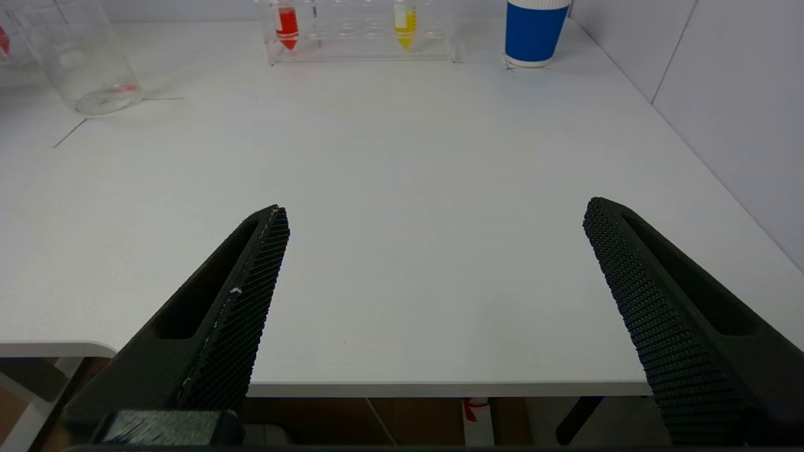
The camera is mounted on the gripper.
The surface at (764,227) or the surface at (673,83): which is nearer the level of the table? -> the surface at (764,227)
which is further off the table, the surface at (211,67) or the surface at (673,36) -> the surface at (673,36)
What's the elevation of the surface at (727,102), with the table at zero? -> 1.9 inches
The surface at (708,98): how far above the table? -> 1.6 inches
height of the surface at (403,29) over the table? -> 1.5 inches
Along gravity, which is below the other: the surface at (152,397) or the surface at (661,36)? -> the surface at (661,36)
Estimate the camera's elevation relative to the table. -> 8.2 inches
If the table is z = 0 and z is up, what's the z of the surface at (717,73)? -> 2.4 inches
